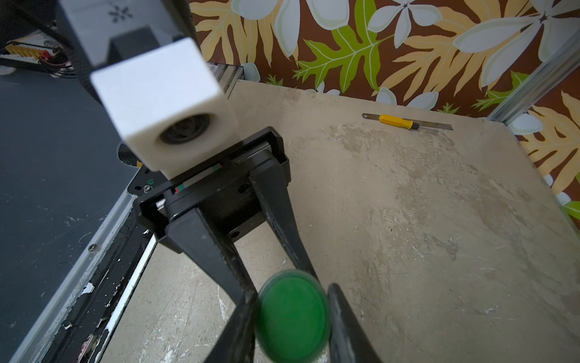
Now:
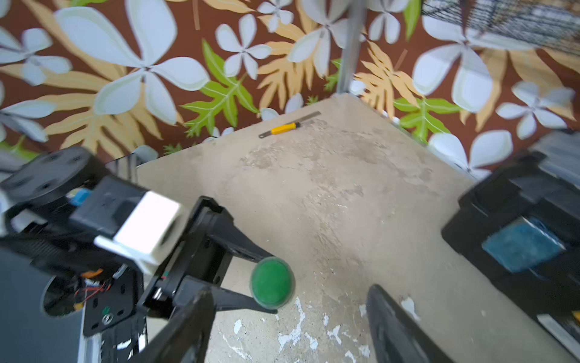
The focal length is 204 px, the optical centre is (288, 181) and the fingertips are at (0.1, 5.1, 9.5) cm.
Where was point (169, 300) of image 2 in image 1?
[165, 221]
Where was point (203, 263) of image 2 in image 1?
[227, 207]
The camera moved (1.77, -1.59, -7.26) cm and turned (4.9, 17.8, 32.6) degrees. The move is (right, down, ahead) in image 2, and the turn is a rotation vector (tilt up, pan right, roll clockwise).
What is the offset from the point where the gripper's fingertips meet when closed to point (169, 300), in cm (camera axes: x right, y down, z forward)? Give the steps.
Same point in image 1: (165, 221)
Lens distortion: small
Corrected for the turn = (165, 221) rotated by (-4.9, -17.8, -32.6) degrees = (117, 352)
Disparity in x = 117 - 169 = -52 px
Pixels from centre = 117 - 288 = -171 px
Depth = (focal length · move right - pixels from centre · move ahead) / disparity = (204 · 1.77 - (-171) · (-7.26)) / (-52) = (361.08 - 1241.46) / (-52) = -880.38 / (-52) = 16.9 cm
Right of the camera ≈ -10.0 cm
Down from the camera ≈ 9.2 cm
Offset = (right, down, depth) - fingertips = (-10.0, 9.2, 16.9) - (0.1, 5.1, 9.5) = (-10.1, 4.1, 7.4) cm
Is that point where the fingertips would close? no
